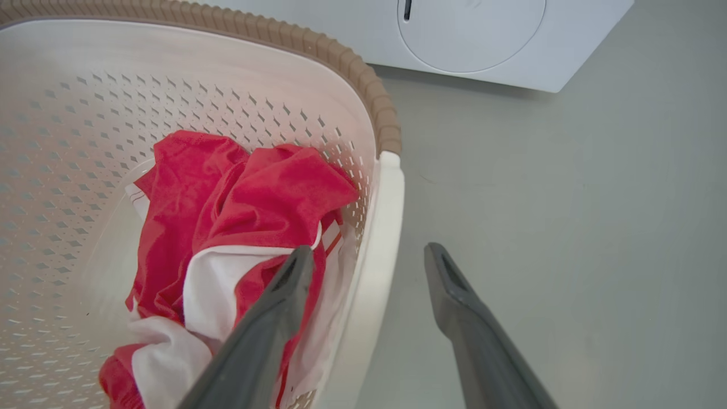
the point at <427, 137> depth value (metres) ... 0.30
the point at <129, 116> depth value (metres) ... 0.22
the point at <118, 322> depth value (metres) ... 0.24
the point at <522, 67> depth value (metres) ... 0.22
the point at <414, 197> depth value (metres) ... 0.29
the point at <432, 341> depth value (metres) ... 0.25
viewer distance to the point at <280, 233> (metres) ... 0.15
